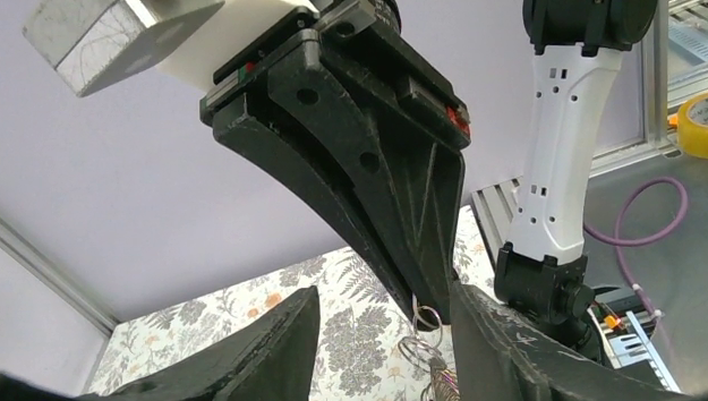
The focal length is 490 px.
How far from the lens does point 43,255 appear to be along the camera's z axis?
0.862m

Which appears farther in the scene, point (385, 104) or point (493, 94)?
point (493, 94)

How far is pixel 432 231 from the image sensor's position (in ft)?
0.693

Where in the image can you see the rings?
[429,348]

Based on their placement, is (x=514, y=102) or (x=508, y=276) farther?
(x=514, y=102)

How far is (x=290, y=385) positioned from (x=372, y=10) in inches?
4.88

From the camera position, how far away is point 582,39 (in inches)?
15.67

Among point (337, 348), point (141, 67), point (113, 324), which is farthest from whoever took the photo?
point (113, 324)

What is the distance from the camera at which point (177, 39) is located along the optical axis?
156mm

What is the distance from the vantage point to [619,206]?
0.662 metres

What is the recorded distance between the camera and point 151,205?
813mm

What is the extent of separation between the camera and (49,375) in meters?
0.812

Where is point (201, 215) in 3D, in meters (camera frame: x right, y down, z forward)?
(-0.252, 0.027, 0.827)

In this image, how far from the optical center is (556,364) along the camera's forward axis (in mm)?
80

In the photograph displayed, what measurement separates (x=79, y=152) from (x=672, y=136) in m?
0.899

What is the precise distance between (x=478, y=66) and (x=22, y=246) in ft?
2.575

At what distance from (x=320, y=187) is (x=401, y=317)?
515 mm

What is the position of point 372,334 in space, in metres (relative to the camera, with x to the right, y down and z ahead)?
(0.026, 0.187, 0.669)
